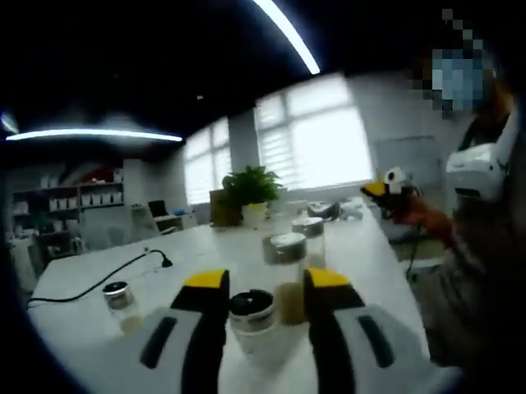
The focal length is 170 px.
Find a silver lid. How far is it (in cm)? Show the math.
Pixel: (285, 248)
Opposite edges: (263, 248), (306, 248)
Apparent size = 306 - 263 = 43 px
Actual size ≈ 5.1 cm
Depth = focal length * actual size / apparent size = 170 * 5.1 / 43 = 20.2 cm
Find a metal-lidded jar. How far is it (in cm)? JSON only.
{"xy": [311, 227], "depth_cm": 26.7}
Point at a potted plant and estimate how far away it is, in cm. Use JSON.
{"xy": [251, 188], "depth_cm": 103.7}
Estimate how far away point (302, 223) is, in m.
0.28
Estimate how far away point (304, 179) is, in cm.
255.3
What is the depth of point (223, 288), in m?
0.09
